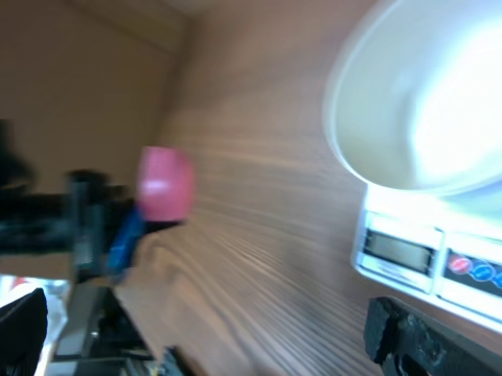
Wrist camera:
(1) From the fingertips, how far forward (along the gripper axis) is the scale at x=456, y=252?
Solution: 147 mm
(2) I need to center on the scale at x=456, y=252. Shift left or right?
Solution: right
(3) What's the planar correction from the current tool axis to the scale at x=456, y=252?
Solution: right by 189 mm / down by 83 mm
